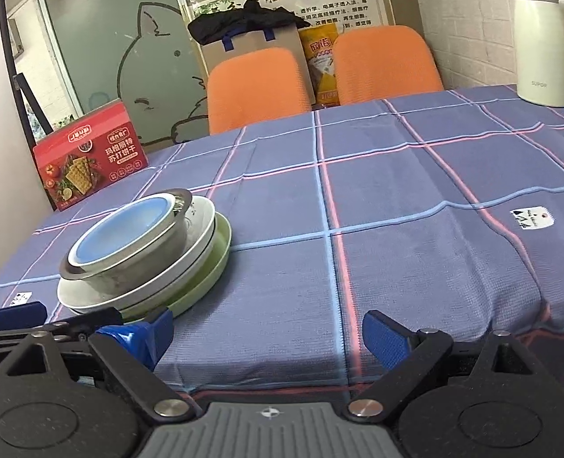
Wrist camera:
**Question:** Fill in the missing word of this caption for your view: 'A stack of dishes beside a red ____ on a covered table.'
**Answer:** Box

**Question:** How far is the blue bowl near x=122, y=235 from me, looking through this camera? Answer in a sentence.
**Answer:** I'd estimate 31.4 centimetres.

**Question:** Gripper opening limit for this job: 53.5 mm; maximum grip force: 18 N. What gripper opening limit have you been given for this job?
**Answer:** Your gripper opening limit for this job is 53.5 mm.

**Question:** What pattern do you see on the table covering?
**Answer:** It has a plaid pattern of pale blue and pink lines crossing on a dark blue background.

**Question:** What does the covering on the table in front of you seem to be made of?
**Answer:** Fabric

